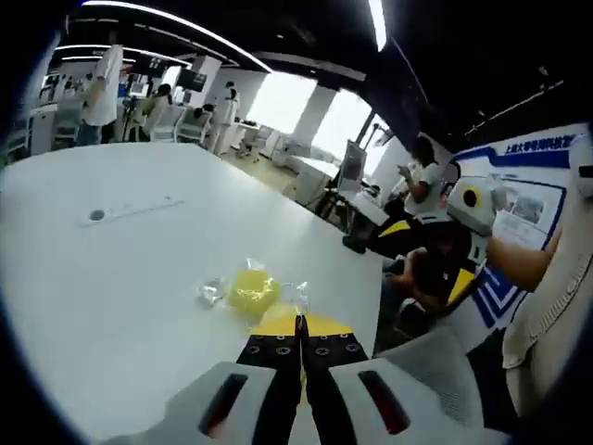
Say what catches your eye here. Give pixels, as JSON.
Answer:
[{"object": "clear wrapper", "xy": [215, 292]}, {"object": "yellow block", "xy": [292, 324]}, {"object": "white table", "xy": [111, 278]}]

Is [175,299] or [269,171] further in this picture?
[269,171]

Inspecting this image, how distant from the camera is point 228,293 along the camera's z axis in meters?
0.300

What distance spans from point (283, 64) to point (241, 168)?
10.784 ft

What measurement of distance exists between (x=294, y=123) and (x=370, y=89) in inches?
179.03

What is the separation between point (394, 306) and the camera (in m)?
0.933

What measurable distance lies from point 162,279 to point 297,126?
16.626ft

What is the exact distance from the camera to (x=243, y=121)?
4.267 m

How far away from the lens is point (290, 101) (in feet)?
14.846

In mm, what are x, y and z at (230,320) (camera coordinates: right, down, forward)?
(-107, 148, 258)

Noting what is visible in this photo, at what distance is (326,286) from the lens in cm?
44.2

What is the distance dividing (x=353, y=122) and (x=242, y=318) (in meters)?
4.865

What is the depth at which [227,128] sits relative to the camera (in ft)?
10.382

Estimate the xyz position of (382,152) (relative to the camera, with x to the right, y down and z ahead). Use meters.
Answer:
(1.869, -1.607, 4.025)

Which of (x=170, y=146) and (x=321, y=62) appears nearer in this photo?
(x=170, y=146)

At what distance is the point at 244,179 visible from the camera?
816mm

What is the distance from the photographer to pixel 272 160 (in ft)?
16.023

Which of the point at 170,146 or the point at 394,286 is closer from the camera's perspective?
the point at 170,146
